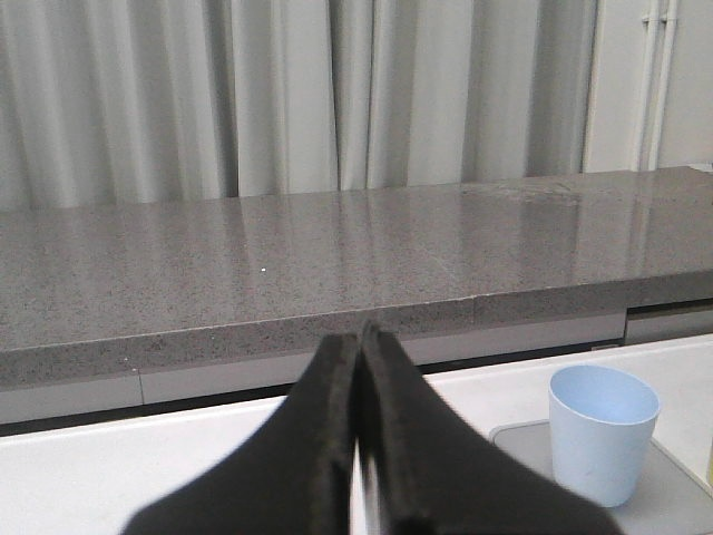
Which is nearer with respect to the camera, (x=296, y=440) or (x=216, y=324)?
(x=296, y=440)

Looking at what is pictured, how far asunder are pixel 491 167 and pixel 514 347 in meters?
0.697

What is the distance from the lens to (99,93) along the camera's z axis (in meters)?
1.058

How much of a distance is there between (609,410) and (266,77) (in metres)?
0.908

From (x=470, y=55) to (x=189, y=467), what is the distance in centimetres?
98.6

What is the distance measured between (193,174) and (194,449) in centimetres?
72.5

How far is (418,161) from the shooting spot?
1.252m

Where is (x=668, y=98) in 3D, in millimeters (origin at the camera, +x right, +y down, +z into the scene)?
(732, -339, 1296)

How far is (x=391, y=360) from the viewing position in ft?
0.338

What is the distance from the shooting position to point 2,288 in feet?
2.267

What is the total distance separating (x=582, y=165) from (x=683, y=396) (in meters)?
0.832

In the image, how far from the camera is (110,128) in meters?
1.073

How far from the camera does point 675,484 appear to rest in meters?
0.430

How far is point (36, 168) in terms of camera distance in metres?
1.079

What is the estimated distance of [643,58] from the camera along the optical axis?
4.120ft

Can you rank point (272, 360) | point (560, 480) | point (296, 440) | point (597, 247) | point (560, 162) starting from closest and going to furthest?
point (296, 440)
point (560, 480)
point (272, 360)
point (597, 247)
point (560, 162)

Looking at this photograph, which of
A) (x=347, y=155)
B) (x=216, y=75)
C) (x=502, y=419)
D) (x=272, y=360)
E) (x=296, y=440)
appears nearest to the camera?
(x=296, y=440)

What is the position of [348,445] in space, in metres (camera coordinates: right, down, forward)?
(-0.001, 0.030, 0.083)

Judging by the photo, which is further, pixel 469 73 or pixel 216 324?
pixel 469 73

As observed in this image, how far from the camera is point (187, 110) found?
1097mm

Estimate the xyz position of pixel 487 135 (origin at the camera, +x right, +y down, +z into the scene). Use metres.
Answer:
(0.302, -0.249, 1.273)

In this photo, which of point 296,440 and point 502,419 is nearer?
point 296,440

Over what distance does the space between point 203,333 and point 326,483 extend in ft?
1.748
